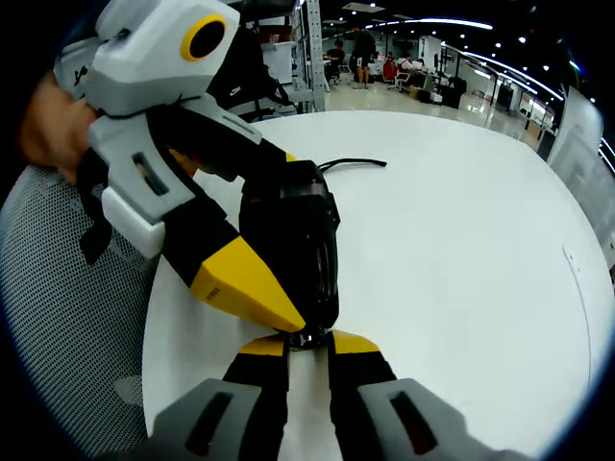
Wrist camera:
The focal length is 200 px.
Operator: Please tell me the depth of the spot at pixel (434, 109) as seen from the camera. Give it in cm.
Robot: Around 276 centimeters
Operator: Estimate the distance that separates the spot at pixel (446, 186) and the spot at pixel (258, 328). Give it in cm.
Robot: Around 26 centimeters
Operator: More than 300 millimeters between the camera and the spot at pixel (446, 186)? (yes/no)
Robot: No
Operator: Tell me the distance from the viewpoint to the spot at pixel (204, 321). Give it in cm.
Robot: Around 13 centimeters
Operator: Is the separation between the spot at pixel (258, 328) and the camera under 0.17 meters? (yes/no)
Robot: Yes
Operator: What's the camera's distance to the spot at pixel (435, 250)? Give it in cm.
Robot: Around 16 centimeters
